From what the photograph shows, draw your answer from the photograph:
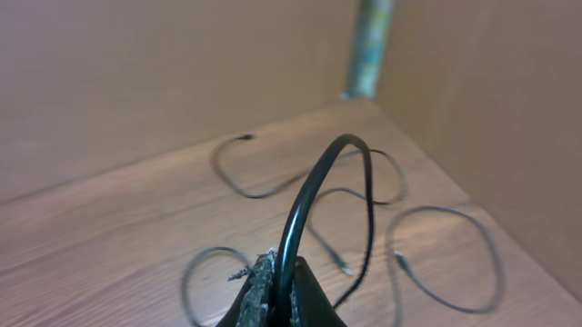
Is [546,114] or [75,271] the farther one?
[75,271]

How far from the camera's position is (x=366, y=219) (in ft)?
1.783

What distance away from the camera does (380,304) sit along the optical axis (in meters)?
0.446

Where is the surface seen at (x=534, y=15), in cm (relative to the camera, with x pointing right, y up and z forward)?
(32.7, 19.5, 38.9)

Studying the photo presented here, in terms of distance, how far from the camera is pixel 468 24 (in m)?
0.474

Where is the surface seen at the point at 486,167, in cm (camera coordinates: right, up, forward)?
(35.1, -1.0, 52.1)

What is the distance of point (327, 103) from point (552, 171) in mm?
475

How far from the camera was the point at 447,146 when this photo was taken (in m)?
0.588

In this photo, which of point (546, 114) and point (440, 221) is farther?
point (440, 221)

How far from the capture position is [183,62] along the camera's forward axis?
54.5 cm

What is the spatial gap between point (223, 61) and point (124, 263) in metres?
0.409

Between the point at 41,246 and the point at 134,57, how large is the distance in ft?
1.233

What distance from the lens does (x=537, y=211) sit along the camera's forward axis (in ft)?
1.506

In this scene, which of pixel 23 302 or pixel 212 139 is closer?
pixel 23 302

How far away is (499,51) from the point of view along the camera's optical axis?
0.440m

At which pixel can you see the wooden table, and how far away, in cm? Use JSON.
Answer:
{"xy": [109, 245], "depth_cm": 52.2}

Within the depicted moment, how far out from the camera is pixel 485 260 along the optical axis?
487 mm

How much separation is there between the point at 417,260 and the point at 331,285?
15.3 centimetres

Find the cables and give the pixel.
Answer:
(305,195)
